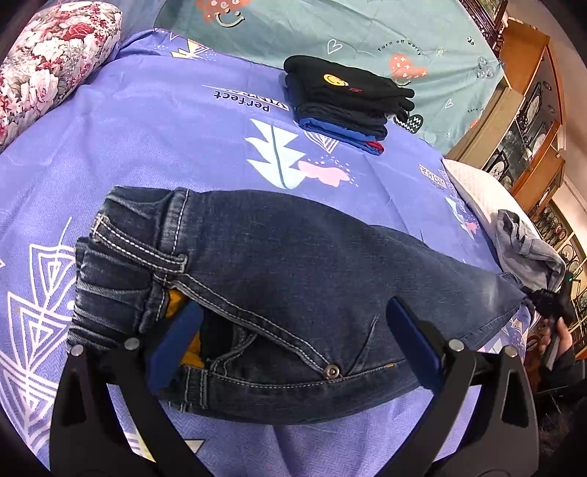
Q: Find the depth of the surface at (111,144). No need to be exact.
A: 186 mm
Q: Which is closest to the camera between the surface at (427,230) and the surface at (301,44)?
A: the surface at (427,230)
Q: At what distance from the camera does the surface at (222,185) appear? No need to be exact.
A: 227 mm
